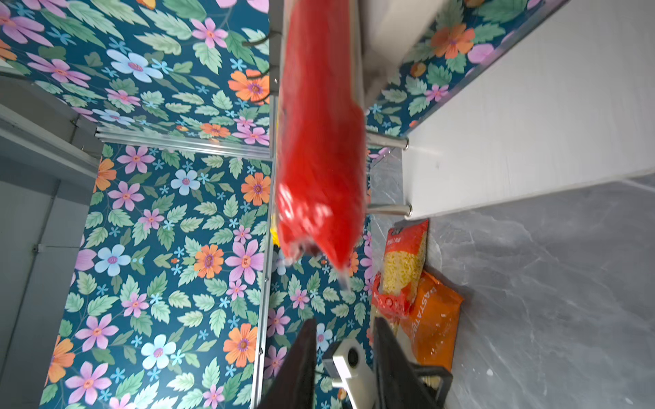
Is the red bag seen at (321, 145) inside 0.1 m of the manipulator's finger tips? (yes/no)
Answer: Yes
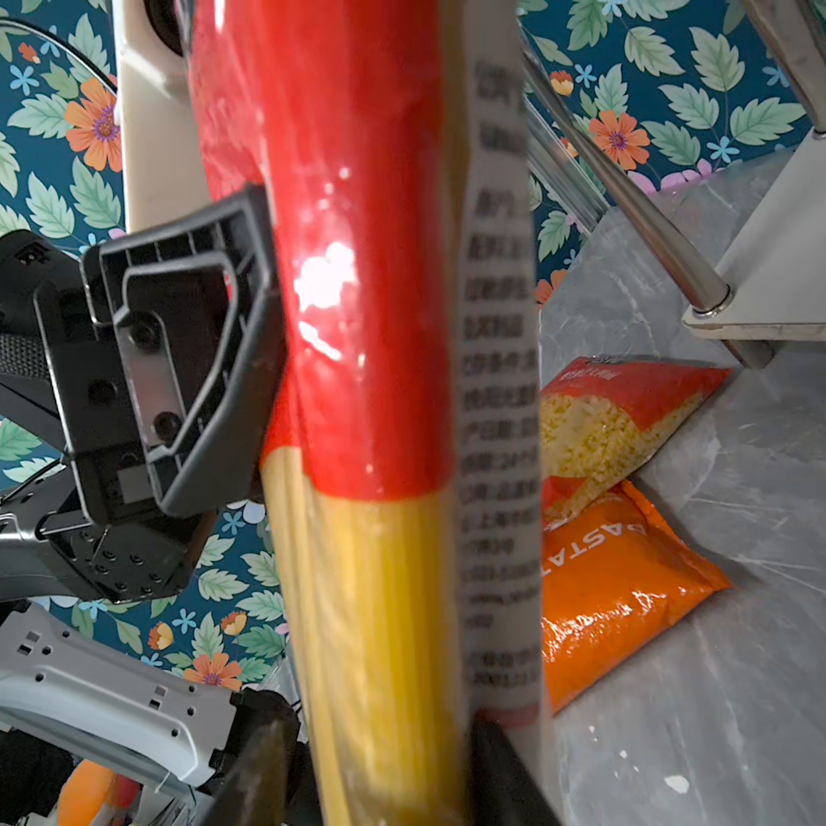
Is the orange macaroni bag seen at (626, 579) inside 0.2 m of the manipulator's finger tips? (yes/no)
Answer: No
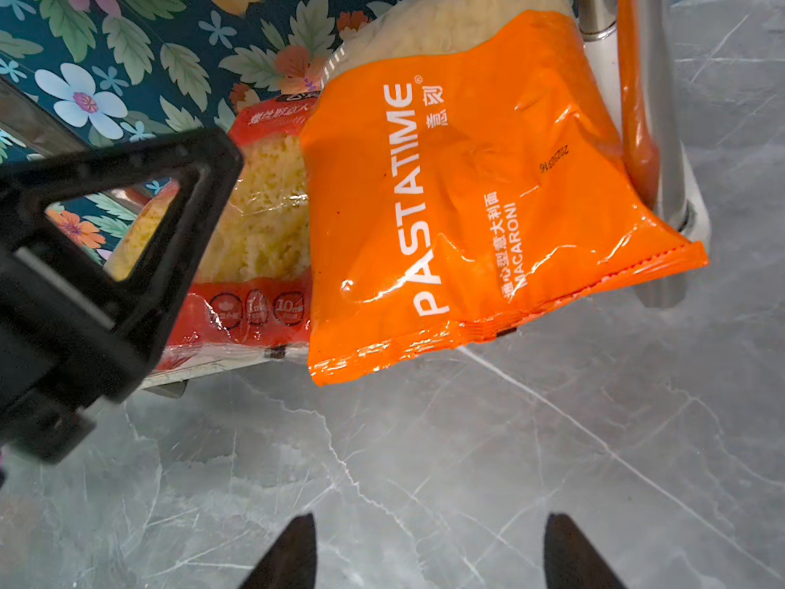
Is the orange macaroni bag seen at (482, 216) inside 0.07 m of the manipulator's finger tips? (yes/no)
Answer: No
